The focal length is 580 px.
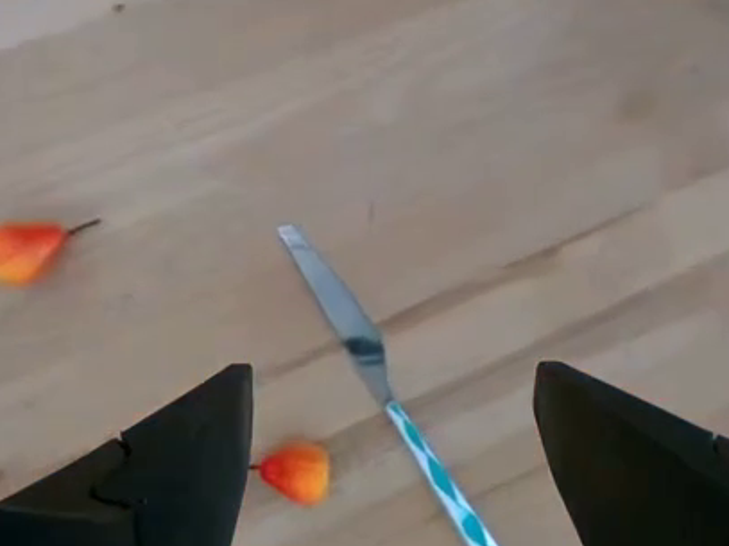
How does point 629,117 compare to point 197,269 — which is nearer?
point 197,269

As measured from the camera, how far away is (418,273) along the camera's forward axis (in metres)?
0.305

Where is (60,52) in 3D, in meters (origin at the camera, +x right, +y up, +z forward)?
(-0.137, 0.099, 0.254)

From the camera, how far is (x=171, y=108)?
0.268 metres

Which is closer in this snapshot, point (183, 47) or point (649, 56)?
point (183, 47)

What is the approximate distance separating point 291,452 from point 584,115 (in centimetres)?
23.8

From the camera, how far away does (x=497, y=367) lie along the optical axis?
0.321 metres

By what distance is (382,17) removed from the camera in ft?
0.947

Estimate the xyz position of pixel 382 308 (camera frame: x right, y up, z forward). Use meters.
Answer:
(0.009, -0.019, 0.302)

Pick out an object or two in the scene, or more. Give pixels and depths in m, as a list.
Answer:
- small orange fruit [294,473]: 0.284 m
- knife [385,400]: 0.305 m

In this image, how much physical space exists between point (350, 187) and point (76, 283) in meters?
0.139

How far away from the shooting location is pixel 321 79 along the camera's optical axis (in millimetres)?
284

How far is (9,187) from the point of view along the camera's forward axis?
0.832 ft

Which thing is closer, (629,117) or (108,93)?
(108,93)

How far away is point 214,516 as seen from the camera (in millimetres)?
82

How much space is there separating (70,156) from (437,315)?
0.196m

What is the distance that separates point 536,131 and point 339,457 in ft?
0.662

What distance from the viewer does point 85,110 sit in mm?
259
